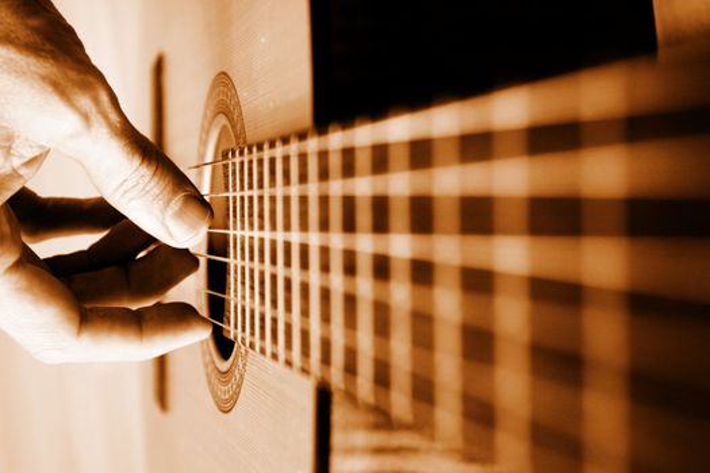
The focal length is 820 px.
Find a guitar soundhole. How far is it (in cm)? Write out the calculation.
Pixel: (219, 252)
Edge pixels: (219, 73), (222, 411)
Apparent size = sqrt((222 - 219)^2 + (411 - 73)^2) = 338 px
Physical size ≈ 11.2 cm
Distance = focal length * physical size / apparent size = 820 * 11.2 / 338 = 27.2 cm
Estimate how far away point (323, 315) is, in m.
0.189
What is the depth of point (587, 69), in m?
0.132
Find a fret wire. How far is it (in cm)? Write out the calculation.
Pixel: (336, 258)
Edge pixels: (333, 126), (341, 388)
Apparent size = sqrt((341 - 333)^2 + (388 - 126)^2) = 262 px
Physical size ≈ 5.9 cm
Distance = focal length * physical size / apparent size = 820 * 5.9 / 262 = 18.5 cm
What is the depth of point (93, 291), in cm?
26.3
